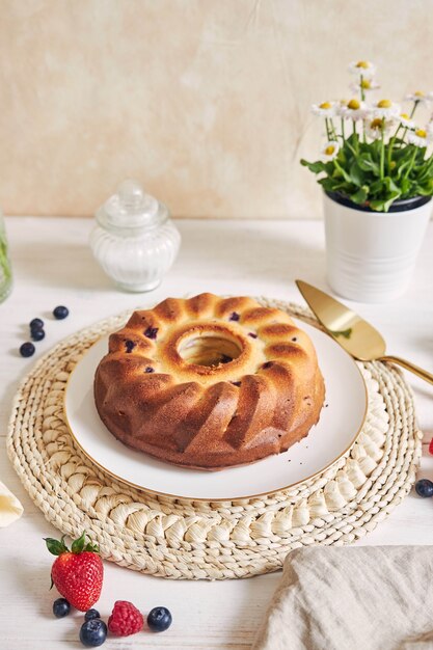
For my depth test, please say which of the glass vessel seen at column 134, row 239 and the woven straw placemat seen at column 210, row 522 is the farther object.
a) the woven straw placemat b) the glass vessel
b)
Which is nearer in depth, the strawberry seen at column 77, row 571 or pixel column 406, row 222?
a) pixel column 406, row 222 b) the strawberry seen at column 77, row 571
b)
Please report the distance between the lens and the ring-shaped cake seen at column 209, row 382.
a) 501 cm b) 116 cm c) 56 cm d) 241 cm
b)
